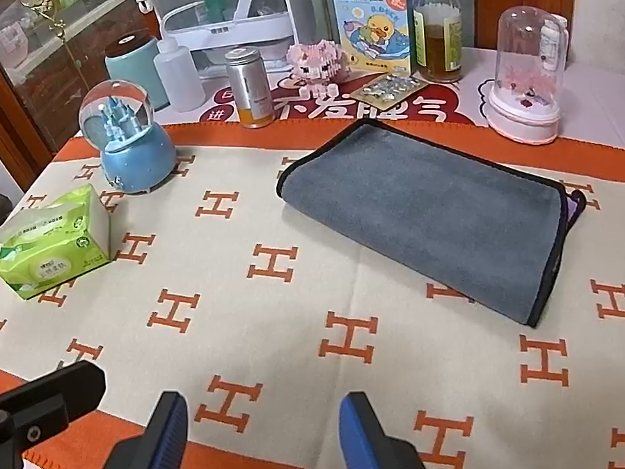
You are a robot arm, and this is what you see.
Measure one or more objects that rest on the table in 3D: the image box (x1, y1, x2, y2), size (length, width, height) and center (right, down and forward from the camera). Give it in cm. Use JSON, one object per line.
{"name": "gray cloth", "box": [277, 120, 573, 327], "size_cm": [29.1, 19.0, 3.0], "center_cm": [13.1, -4.0, 43.9]}

